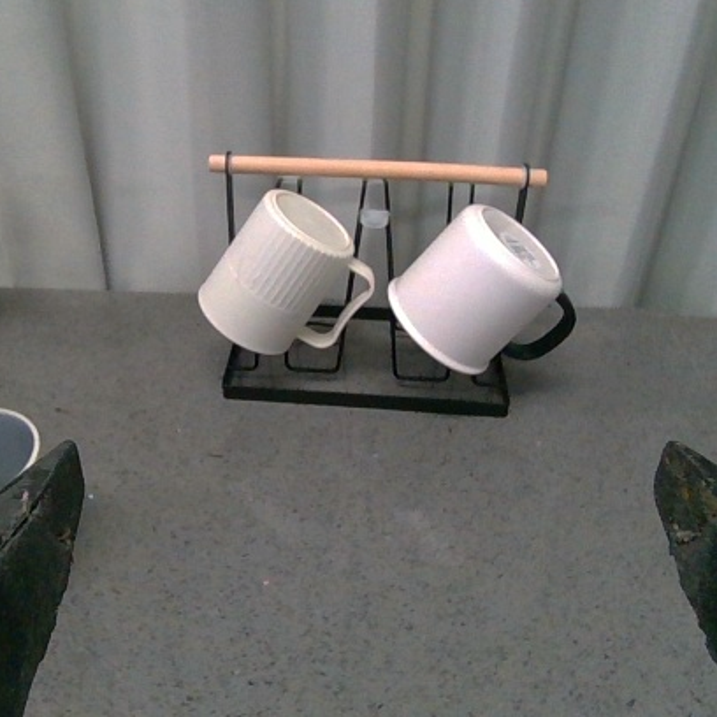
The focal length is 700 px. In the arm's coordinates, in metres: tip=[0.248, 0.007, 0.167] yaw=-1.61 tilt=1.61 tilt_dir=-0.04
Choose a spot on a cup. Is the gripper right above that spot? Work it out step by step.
Cup: at (287, 259)
Spot straight below the gripper: below the picture
Offset right in the picture ~ -0.020 m
Offset up in the picture ~ 0.353 m
Picture right, in the arm's axes = (cos(yaw), sin(yaw)) = (cos(-1.61), sin(-1.61)) = (-0.039, -0.999)
Picture up, in the arm's axes = (-sin(yaw), cos(yaw)) = (0.999, -0.039)
Move = offset right * picture right + offset up * picture up = -0.020 * (-0.039, -0.999) + 0.353 * (0.999, -0.039) = (0.353, 0.006) m
Goal = tip + move = (0.248, 0.007) + (0.353, 0.006) = (0.601, 0.013) m
Length of the move = sqrt(0.353**2 + 0.006**2) = 0.353 m
Lined up (within 0.02 m)? 0.353 >= 0.02, so no
